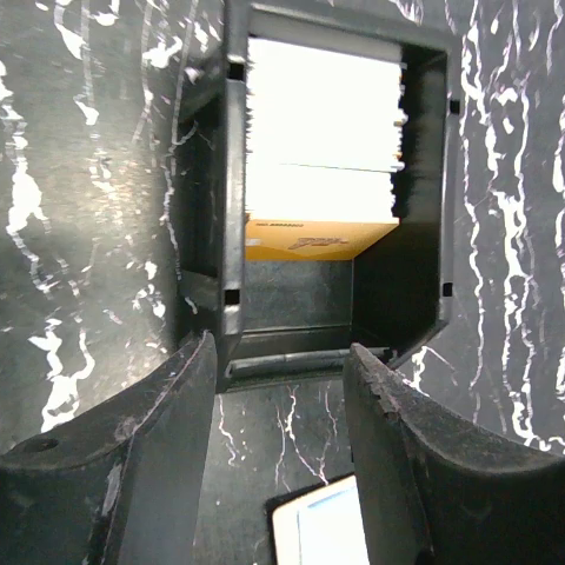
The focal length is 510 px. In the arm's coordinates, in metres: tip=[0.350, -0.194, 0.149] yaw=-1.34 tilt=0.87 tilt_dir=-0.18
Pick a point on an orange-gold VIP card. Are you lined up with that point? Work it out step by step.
Orange-gold VIP card: pixel (280, 240)
Spot straight below the gripper: (208, 315)
Error right in the picture ≈ 0.051 m
Error up in the picture ≈ 0.030 m
Picture right, in the arm's axes = (cos(yaw), sin(yaw)) = (cos(-1.34), sin(-1.34)) = (0.229, -0.973)
Picture up, in the arm's axes = (-sin(yaw), cos(yaw)) = (0.973, 0.229)
Move = error right × picture right + error up × picture up = 0.051 × (0.229, -0.973) + 0.030 × (0.973, 0.229) = (0.041, -0.043) m
New position = tip + move = (0.350, -0.194) + (0.041, -0.043) = (0.391, -0.237) m
Length of the move = √(0.041² + (-0.043)²) = 0.059 m
Lined up (within 0.02 m)? 0.059 ≥ 0.02, so no
